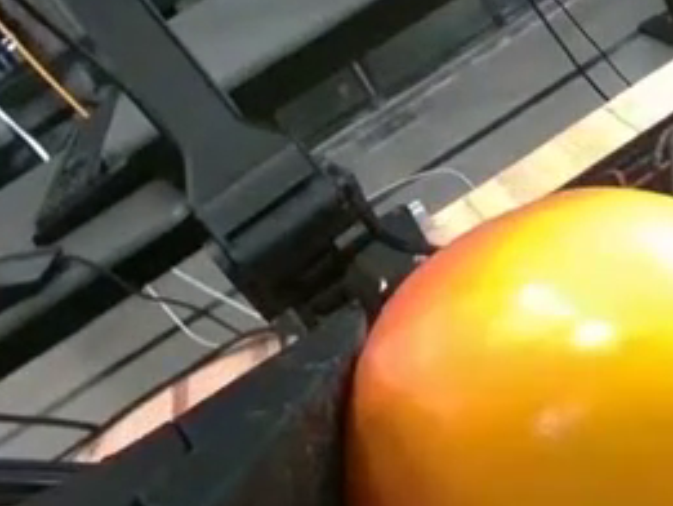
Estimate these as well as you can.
Find the depth of the mango at pixel x=589, y=414. About 3.0 inches.
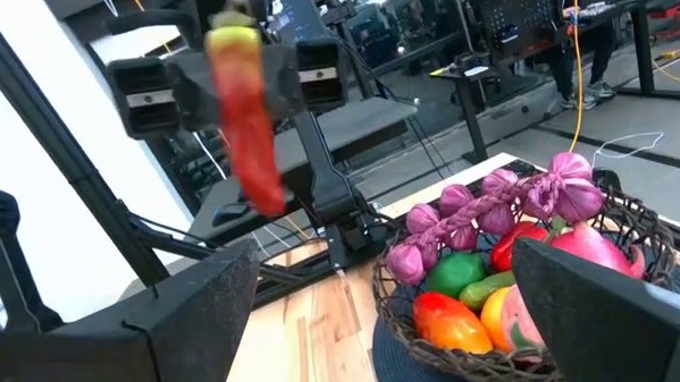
Find the depth of pixel x=584, y=57. About 111.5 inches.
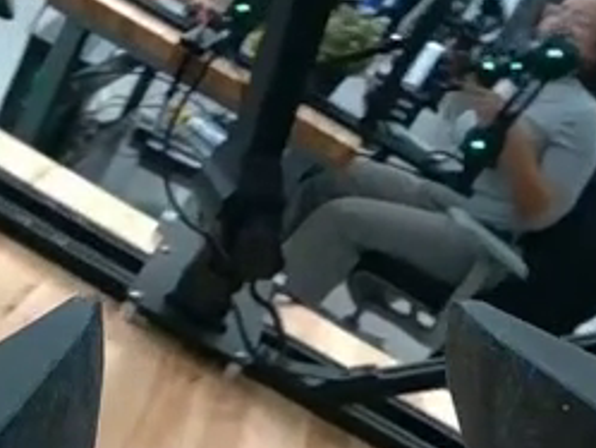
Find the depth of pixel x=298, y=396. About 27.9 inches.
